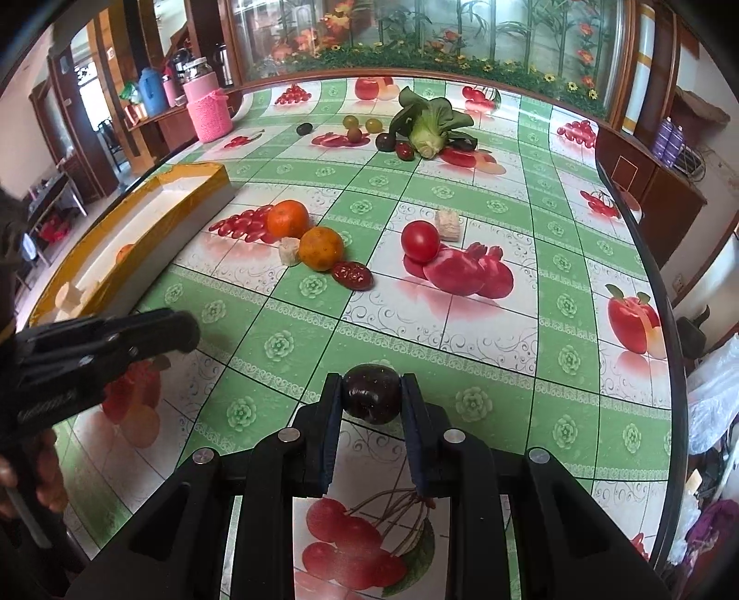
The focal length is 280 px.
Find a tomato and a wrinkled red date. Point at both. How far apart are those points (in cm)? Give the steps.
Tomato: pixel (419, 241), depth ~ 19.3 cm
Wrinkled red date: pixel (353, 274), depth ~ 18.9 cm
Gap in the image plane ~ 5.2 cm
Depth gap = 19.3 - 18.9 = 0.4 cm
Distance = sqrt(gap in the image plane**2 + depth gap**2) = sqrt(5.2**2 + 0.4**2) = 5.2 cm
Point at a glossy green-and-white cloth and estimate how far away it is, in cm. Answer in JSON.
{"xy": [462, 332], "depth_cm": 17.4}
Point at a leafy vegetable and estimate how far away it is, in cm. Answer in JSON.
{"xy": [427, 125], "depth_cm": 29.2}
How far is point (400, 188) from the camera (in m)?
0.268
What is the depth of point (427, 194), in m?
0.261
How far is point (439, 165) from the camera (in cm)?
29.8
